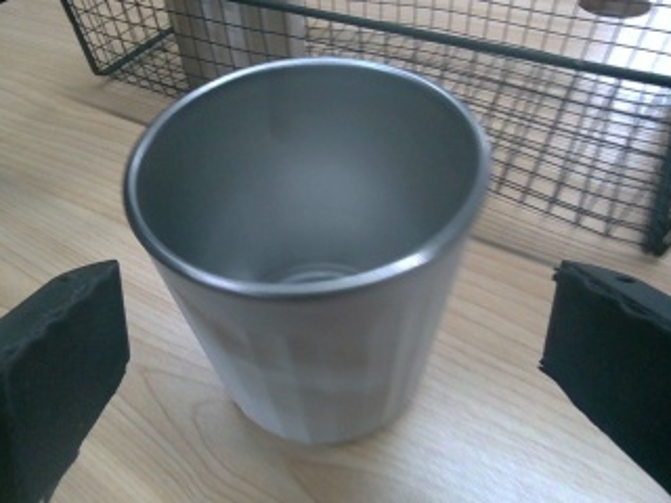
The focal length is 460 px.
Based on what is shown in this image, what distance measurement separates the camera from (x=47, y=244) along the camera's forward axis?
0.748 feet

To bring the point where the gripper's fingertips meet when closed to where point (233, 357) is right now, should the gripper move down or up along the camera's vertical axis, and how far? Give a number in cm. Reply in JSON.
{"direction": "down", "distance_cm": 2.1}

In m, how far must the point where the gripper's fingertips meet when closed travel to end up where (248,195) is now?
0.059

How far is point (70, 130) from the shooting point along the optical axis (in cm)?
29.5

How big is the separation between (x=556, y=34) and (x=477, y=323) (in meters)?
0.264

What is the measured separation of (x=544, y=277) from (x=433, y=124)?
11.2 cm

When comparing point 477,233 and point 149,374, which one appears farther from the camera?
point 477,233

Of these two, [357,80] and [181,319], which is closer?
[357,80]

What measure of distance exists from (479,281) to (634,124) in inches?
5.86

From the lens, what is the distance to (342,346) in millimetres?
106

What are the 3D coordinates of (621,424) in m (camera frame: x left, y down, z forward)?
(-0.045, 0.027, 0.076)

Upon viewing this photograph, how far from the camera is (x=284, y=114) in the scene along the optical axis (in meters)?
0.146

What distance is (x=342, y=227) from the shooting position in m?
0.177

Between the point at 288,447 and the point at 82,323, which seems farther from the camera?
the point at 288,447

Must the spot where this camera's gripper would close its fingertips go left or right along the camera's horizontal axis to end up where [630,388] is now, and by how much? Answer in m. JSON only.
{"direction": "right", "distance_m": 0.047}

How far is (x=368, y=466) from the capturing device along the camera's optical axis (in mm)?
158

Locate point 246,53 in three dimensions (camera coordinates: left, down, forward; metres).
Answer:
(0.056, -0.124, 0.280)

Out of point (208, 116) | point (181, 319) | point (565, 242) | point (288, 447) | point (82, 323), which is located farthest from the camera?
point (565, 242)

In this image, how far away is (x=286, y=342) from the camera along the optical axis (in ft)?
0.337

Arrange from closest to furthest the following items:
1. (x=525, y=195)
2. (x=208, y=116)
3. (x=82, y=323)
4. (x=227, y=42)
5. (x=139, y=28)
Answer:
(x=82, y=323)
(x=208, y=116)
(x=525, y=195)
(x=227, y=42)
(x=139, y=28)

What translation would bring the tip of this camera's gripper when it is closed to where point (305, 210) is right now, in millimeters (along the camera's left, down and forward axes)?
(10, -22, 59)

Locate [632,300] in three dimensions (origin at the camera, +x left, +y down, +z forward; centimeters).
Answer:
(-4.5, 0.8, 7.4)

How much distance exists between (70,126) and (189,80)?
0.291ft

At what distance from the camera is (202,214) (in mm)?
143

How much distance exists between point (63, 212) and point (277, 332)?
206mm

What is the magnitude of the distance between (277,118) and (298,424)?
0.099m

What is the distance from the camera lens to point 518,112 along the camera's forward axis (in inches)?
11.13
